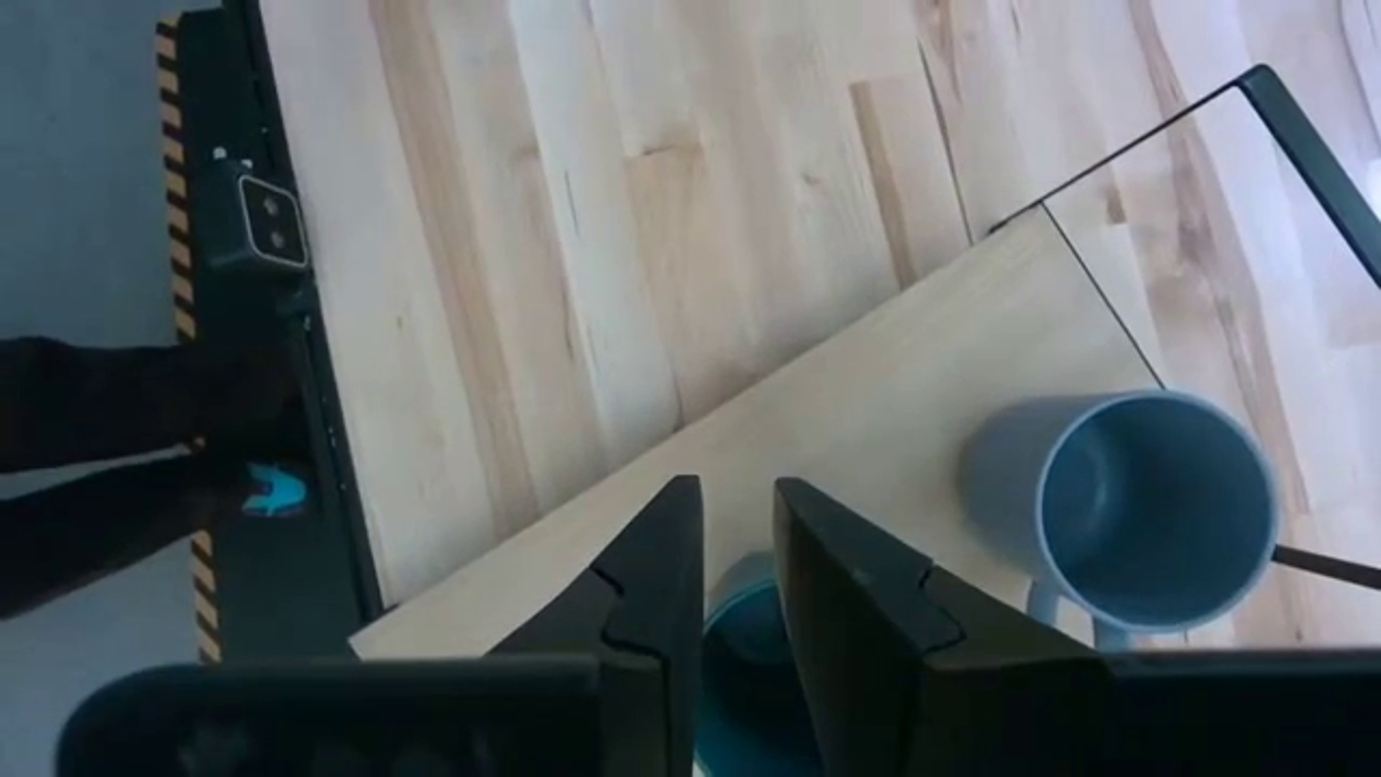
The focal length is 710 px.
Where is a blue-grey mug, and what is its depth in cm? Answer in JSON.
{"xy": [1151, 508], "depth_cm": 29.7}
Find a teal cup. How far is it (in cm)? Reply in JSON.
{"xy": [754, 635], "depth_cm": 34.0}
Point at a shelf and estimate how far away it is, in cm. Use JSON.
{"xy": [866, 432], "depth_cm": 34.1}
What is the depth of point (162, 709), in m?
0.03
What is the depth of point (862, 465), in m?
0.34
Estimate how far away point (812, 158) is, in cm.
39.2
